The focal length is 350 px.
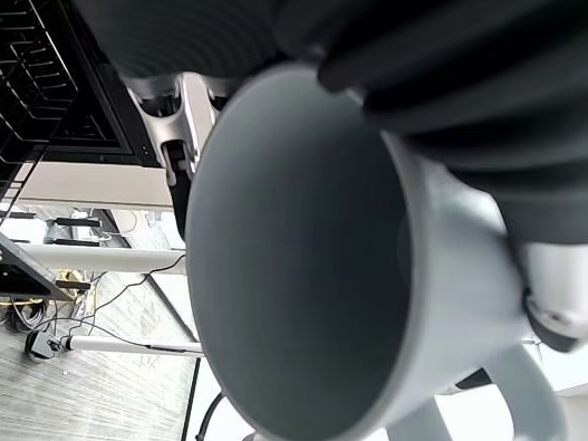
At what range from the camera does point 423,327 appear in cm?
6.1

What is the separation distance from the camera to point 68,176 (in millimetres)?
624

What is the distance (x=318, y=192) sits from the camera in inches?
4.97

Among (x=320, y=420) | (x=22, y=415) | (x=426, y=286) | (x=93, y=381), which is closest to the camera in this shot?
(x=426, y=286)

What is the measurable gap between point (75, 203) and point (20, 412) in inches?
36.07

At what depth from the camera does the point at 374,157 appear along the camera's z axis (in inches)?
4.83

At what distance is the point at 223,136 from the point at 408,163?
51 mm

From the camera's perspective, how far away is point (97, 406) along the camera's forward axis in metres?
1.518

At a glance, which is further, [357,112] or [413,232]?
[357,112]

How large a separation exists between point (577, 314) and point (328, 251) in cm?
7.9

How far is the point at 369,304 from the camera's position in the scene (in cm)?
13.3

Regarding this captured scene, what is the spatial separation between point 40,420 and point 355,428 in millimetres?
1580

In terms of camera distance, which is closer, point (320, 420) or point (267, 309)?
point (320, 420)

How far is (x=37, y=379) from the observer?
1158 mm

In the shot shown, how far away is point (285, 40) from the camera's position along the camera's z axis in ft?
0.195

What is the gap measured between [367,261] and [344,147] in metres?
0.050

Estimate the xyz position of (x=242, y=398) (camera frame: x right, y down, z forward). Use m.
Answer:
(-0.014, 0.049, 0.092)

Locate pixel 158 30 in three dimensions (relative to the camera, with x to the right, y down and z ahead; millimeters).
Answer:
(-25, -35, 69)

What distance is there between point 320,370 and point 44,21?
0.529m

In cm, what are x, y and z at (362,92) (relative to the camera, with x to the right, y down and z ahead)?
(1.1, -2.1, 6.0)

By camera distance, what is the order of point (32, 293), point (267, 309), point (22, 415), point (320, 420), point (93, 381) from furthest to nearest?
point (93, 381)
point (22, 415)
point (32, 293)
point (267, 309)
point (320, 420)

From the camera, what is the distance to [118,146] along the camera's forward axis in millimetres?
561
